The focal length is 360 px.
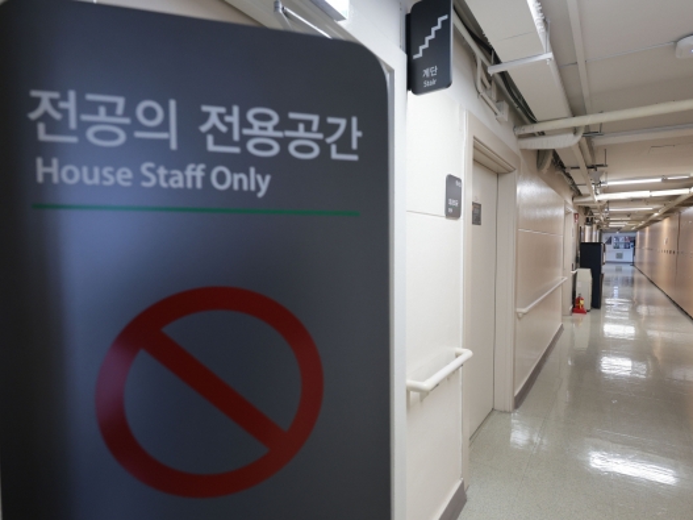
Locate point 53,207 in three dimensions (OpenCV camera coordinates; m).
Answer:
(-0.46, -0.08, 0.60)

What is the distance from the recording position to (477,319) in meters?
3.22

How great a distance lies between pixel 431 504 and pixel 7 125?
238cm

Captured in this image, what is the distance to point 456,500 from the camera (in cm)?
224

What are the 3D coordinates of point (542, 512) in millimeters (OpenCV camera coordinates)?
(1251, 1603, 2168)

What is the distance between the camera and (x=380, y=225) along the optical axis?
769 mm

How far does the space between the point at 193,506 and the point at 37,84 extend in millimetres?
741

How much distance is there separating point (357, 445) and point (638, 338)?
285 inches

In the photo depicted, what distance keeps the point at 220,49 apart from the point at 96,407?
0.65 meters

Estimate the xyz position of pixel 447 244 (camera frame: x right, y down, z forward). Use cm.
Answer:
(61, -9, 209)

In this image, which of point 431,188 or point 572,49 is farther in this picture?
point 572,49

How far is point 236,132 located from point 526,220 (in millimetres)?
3903

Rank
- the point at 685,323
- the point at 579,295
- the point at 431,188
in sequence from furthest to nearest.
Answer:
1. the point at 579,295
2. the point at 685,323
3. the point at 431,188

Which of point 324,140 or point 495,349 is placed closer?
point 324,140

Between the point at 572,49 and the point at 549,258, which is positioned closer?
the point at 572,49

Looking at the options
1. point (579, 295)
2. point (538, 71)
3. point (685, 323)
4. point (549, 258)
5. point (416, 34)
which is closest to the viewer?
point (416, 34)

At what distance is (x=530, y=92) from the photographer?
2676mm

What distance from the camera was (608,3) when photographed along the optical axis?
75.1 inches

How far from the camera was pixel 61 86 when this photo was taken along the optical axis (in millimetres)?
591

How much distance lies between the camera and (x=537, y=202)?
172 inches

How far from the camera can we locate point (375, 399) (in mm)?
793

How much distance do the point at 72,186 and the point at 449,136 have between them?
1888 mm

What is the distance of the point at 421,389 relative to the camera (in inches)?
64.3
